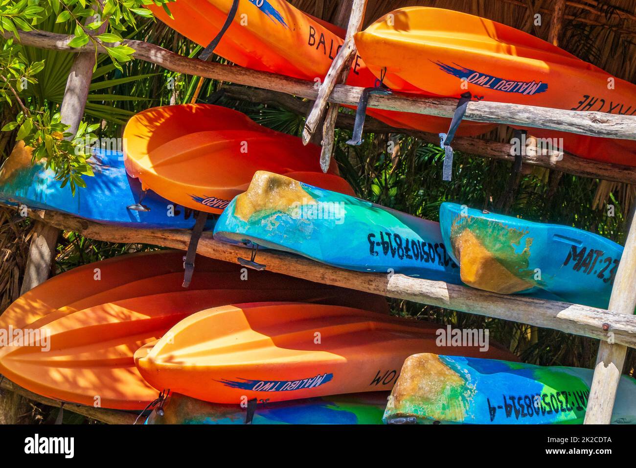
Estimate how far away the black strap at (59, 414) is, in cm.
360.5
